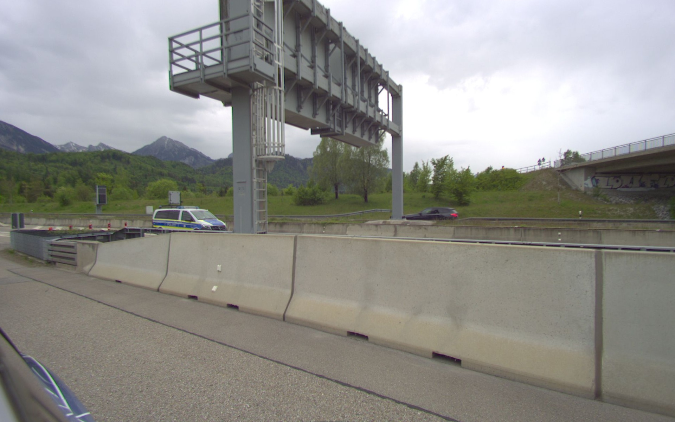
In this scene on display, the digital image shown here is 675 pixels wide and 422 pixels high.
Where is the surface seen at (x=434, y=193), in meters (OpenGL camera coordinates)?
(15.17, 2.37, -52.26)

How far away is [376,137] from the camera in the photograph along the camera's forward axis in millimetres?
20582

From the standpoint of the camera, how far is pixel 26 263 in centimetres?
1241

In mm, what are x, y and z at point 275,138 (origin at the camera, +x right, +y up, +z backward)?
(-1486, 1835, -9227)

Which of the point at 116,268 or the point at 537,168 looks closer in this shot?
the point at 116,268

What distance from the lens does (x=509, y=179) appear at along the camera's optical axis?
57778 mm

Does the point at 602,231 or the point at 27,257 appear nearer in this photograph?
the point at 27,257

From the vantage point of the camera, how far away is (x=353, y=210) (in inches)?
1912

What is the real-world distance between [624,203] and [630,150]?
6.38 metres

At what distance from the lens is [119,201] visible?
77.7 m

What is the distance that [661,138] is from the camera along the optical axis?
123 ft

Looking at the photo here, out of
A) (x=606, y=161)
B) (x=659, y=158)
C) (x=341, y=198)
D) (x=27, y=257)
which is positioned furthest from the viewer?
(x=341, y=198)

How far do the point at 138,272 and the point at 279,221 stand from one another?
2033 cm

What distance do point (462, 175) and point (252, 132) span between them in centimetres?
4357

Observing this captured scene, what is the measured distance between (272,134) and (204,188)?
62.0 m

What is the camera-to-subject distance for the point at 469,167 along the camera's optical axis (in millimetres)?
48965

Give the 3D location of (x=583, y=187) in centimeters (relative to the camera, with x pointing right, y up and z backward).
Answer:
(3745, 323, -5229)

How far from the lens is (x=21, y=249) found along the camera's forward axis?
580 inches

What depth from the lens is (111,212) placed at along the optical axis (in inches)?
2700

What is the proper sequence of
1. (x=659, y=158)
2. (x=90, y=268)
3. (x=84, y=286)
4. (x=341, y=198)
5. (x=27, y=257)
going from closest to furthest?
(x=84, y=286)
(x=90, y=268)
(x=27, y=257)
(x=659, y=158)
(x=341, y=198)

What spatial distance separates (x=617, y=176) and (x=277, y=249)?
61.6 meters

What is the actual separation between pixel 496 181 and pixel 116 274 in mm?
60279
